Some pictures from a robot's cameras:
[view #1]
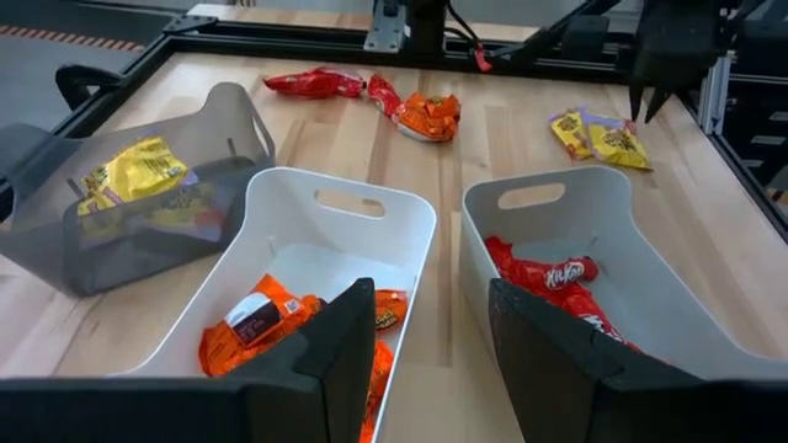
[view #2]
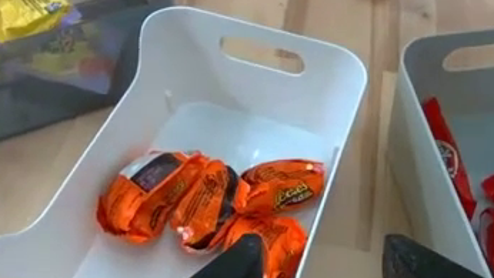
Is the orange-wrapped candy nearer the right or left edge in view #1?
Left.
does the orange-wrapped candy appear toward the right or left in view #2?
Left.
